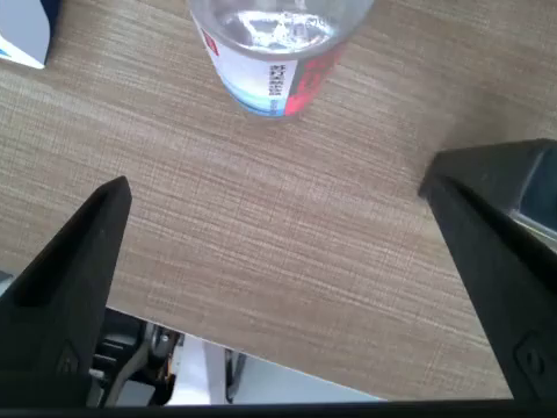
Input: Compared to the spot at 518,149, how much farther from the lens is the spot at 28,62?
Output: 0.058 m
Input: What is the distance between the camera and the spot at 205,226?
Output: 0.257 m
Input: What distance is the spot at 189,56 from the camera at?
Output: 0.250 m
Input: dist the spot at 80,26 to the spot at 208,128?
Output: 0.112 m
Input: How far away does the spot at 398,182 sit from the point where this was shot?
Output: 0.261 m
